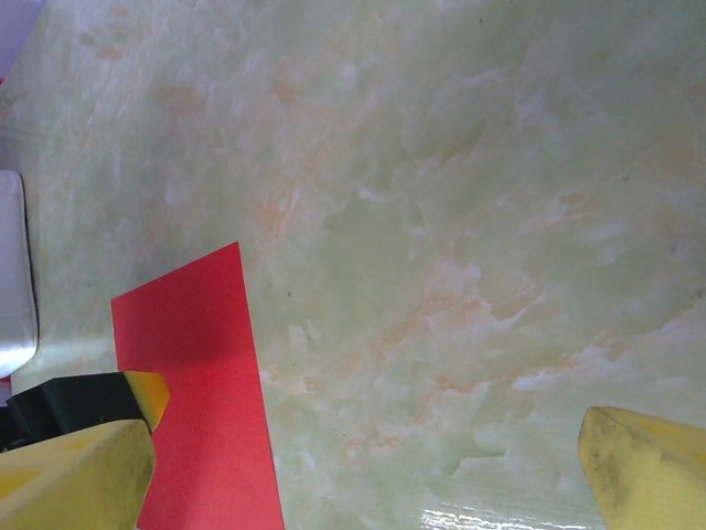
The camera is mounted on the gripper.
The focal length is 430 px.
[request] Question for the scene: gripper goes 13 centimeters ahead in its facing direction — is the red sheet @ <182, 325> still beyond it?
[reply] yes
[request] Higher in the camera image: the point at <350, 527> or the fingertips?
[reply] the fingertips
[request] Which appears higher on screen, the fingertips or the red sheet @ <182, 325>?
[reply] the red sheet @ <182, 325>
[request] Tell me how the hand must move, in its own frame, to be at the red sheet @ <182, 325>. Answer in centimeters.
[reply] left by 12.9 centimeters, down by 9.8 centimeters and forward by 19.6 centimeters
